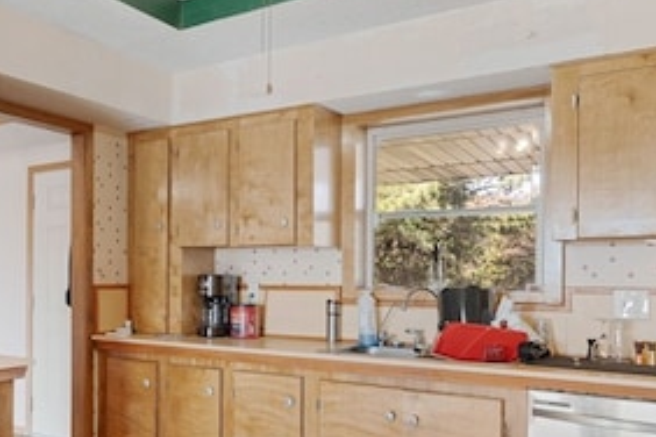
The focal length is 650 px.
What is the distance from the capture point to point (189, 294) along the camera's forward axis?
3.91m

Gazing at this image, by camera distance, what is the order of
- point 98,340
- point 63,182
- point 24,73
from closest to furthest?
point 24,73 → point 98,340 → point 63,182

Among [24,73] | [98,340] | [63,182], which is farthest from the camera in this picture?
[63,182]

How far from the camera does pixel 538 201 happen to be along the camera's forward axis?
11.6ft

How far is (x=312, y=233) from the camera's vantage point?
3.56 meters

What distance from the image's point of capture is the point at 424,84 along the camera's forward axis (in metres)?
3.36

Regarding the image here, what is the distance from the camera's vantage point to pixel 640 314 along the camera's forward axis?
319cm

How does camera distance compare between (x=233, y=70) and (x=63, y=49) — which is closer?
(x=63, y=49)

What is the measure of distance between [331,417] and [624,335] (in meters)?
1.33

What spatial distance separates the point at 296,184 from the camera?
3606 mm

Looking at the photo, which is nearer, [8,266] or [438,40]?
[438,40]

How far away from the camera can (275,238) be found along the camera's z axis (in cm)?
361

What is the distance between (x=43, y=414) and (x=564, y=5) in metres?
4.26

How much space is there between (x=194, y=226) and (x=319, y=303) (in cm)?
87

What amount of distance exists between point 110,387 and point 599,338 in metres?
2.54

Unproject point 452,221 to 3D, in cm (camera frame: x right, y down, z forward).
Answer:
(62, 3, 371)

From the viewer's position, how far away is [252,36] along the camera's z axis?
3441mm

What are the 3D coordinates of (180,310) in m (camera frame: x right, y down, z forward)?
(-0.91, 0.56, 3.83)

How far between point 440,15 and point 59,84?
73.3 inches

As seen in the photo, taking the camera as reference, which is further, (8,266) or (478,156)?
(8,266)

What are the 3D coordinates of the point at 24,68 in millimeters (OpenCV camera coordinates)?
(-1438, -720, 2902)

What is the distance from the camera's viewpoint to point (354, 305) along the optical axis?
12.3ft

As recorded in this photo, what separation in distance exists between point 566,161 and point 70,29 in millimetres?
2389
